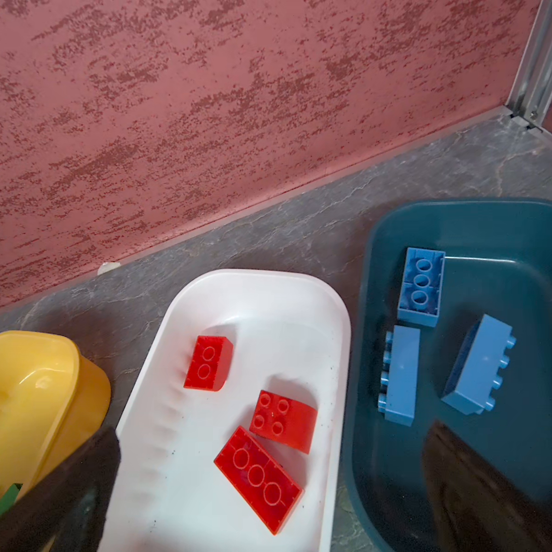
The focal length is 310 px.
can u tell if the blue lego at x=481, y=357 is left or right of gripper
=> Right, I think.
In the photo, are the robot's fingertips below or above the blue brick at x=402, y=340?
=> In the photo, the robot's fingertips are below the blue brick at x=402, y=340.
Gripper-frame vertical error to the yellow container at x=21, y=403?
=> Move the gripper 0.198 metres down.
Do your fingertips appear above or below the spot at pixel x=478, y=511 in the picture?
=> The fingertips appear above the spot at pixel x=478, y=511 in the picture.
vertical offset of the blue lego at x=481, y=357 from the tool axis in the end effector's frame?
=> Move the gripper 0.065 metres down.
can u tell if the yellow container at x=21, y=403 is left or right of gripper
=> Left, I think.
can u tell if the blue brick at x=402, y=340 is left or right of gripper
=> Right, I think.
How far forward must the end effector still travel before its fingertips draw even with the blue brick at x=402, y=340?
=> About 0.131 metres, forward only.
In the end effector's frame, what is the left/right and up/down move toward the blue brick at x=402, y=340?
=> Shift 0.109 metres right and 0.069 metres down.
